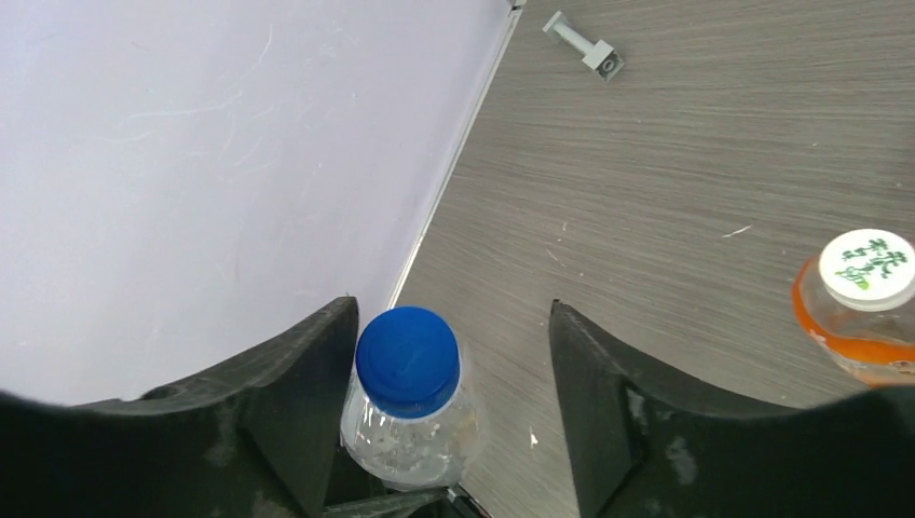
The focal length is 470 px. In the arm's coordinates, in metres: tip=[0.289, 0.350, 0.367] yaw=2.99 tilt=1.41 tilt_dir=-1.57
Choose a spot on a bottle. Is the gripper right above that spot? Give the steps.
Bottle: pixel (388, 396)
Spot straight below the gripper: (751, 422)
Offset right in the image: about 0.000 m
Offset up in the image: about -0.029 m (measured in the arm's xy plane; from this camera angle, the point appears above the landing spot)
Image right, in the arm's axes = (cos(yaw), sin(yaw)) = (cos(2.99), sin(2.99)) = (-0.989, 0.151)
Image up, in the arm's axes = (-sin(yaw), cos(yaw)) = (-0.151, -0.989)
Move = offset right * image right + offset up * image up = 0.000 * (-0.989, 0.151) + (-0.029) * (-0.151, -0.989) = (0.004, 0.029) m
Target = tip + move = (0.289, 0.350) + (0.004, 0.029) = (0.293, 0.379) m
Distance to move = sqrt(0.004^2 + 0.029^2) = 0.029 m
Lined up (within 0.02 m)? 0.029 >= 0.02, so no
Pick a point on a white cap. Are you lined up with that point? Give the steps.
White cap: pixel (869, 256)
Spot straight below the gripper: (751, 422)
Offset right in the image: about 0.106 m
Offset up in the image: about 0.030 m
Image right, in the arm's axes = (cos(yaw), sin(yaw)) = (cos(2.99), sin(2.99)) = (-0.989, 0.151)
Image up, in the arm's axes = (-sin(yaw), cos(yaw)) = (-0.151, -0.989)
Move = offset right * image right + offset up * image up = 0.106 * (-0.989, 0.151) + 0.030 * (-0.151, -0.989) = (-0.109, -0.014) m
Target = tip + move = (0.289, 0.350) + (-0.109, -0.014) = (0.180, 0.336) m
Distance to move = sqrt((-0.109)^2 + (-0.014)^2) = 0.110 m
Lined up (within 0.02 m)? 0.110 >= 0.02, so no
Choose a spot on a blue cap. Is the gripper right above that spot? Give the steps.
Blue cap: pixel (408, 358)
Spot straight below the gripper: (751, 422)
Offset right in the image: about 0.004 m
Offset up in the image: about -0.020 m (measured in the arm's xy plane; from this camera angle, the point appears above the landing spot)
Image right, in the arm's axes = (cos(yaw), sin(yaw)) = (cos(2.99), sin(2.99)) = (-0.989, 0.151)
Image up, in the arm's axes = (-sin(yaw), cos(yaw)) = (-0.151, -0.989)
Move = offset right * image right + offset up * image up = 0.004 * (-0.989, 0.151) + (-0.020) * (-0.151, -0.989) = (-0.001, 0.020) m
Target = tip + move = (0.289, 0.350) + (-0.001, 0.020) = (0.288, 0.370) m
Distance to move = sqrt((-0.001)^2 + 0.020^2) = 0.02002 m
Lined up (within 0.02 m)? 0.02002 >= 0.02, so no
